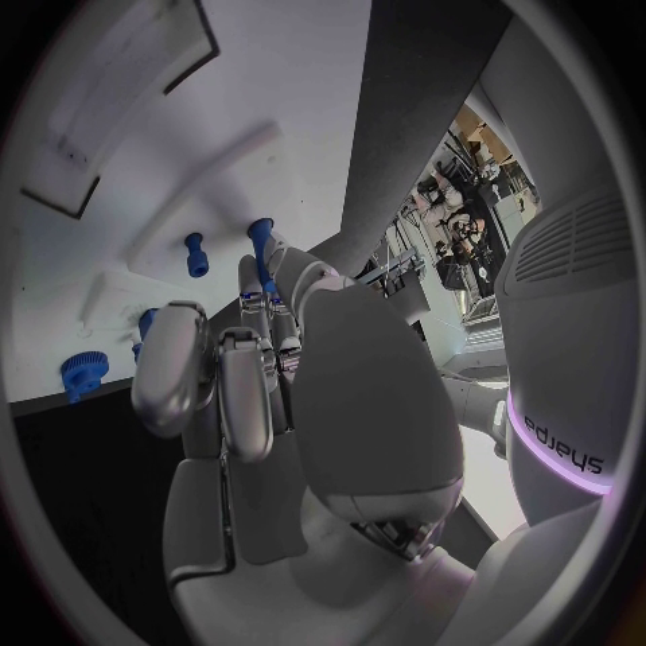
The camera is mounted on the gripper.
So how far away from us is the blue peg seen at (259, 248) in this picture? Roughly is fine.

13 cm.

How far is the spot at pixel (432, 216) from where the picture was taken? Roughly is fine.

219 cm.

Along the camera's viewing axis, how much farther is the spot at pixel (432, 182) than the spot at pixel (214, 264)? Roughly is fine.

189 cm.

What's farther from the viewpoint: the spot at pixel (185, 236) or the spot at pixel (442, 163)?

The spot at pixel (442, 163).

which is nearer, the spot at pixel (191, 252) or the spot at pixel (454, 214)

The spot at pixel (191, 252).

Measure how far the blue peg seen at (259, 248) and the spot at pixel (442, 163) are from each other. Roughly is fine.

276 cm.

